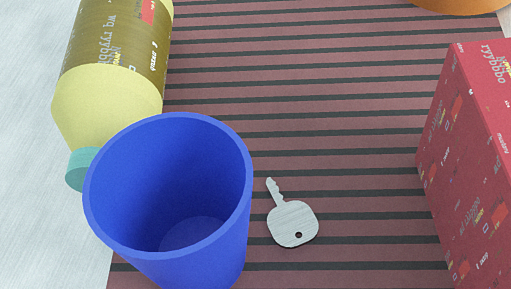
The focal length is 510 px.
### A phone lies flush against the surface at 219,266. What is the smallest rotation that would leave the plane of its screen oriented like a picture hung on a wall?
Approximately 8°

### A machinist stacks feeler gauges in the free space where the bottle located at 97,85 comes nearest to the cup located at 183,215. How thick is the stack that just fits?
Approximately 2.0 cm

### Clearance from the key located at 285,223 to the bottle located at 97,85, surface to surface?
Approximately 7.1 cm

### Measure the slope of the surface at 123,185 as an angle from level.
Approximately 82°

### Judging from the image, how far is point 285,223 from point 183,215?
Approximately 5.7 cm

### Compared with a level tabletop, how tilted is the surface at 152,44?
Approximately 59°

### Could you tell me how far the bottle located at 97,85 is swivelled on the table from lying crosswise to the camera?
Approximately 89°

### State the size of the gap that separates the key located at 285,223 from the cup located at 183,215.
Approximately 1.5 cm

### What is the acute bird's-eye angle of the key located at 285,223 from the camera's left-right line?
Approximately 67°

